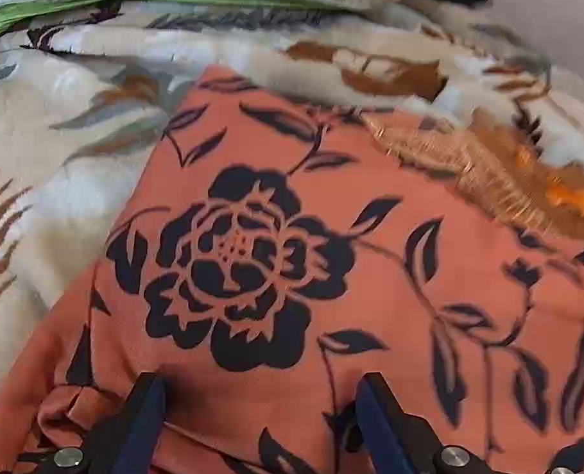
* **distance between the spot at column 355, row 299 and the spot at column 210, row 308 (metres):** 0.05
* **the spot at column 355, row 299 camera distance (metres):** 0.14
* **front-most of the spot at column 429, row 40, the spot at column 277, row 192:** spot at column 277, row 192
